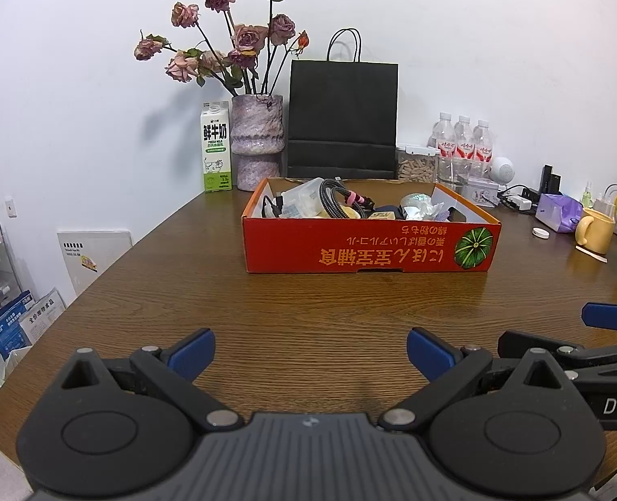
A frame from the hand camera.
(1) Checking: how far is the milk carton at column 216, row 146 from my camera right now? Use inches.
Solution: 28.0 in
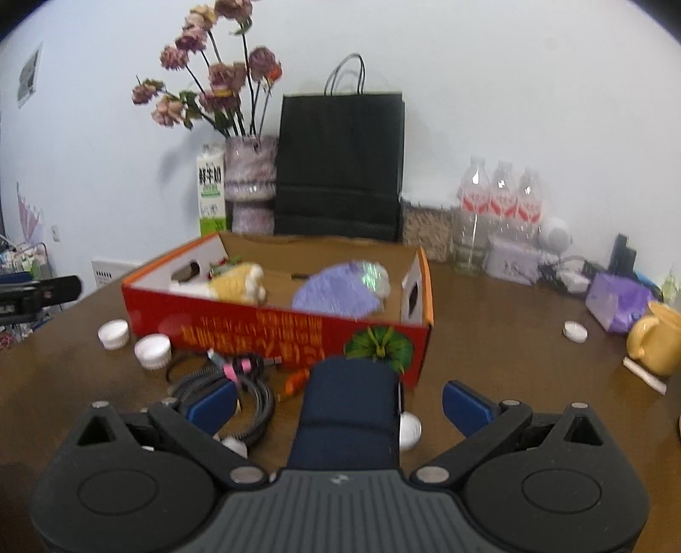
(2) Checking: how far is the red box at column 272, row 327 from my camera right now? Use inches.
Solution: 10.8 in
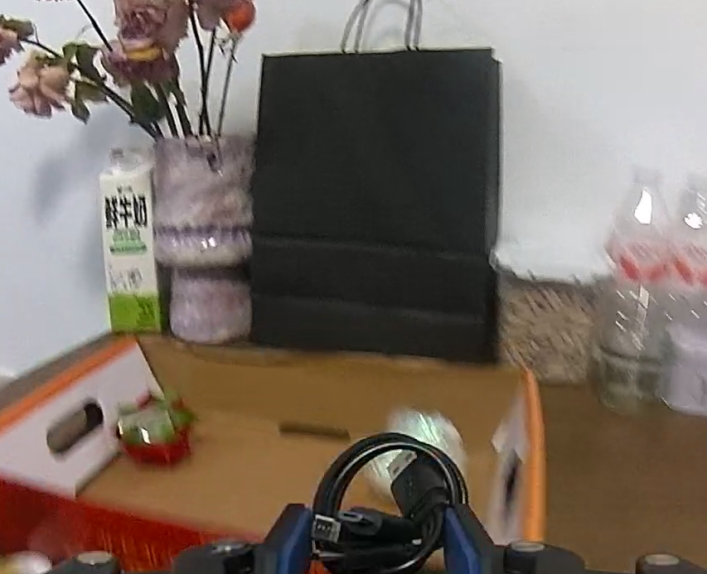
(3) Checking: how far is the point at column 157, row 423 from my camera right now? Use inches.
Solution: 17.2 in
